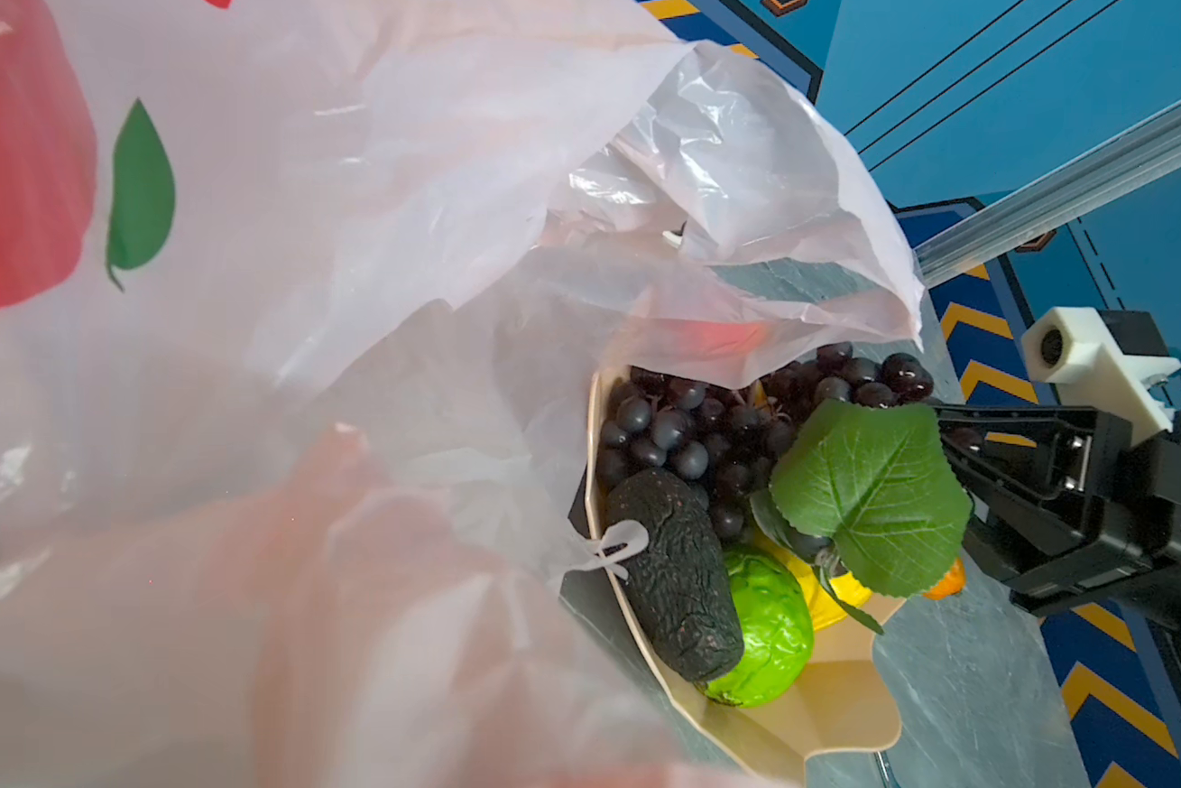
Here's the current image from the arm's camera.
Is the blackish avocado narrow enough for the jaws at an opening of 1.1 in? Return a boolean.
false

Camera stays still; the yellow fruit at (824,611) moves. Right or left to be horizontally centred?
left

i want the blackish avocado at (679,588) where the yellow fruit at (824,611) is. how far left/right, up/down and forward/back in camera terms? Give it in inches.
right: 3.5 in, down: 1.1 in and forward: 2.0 in

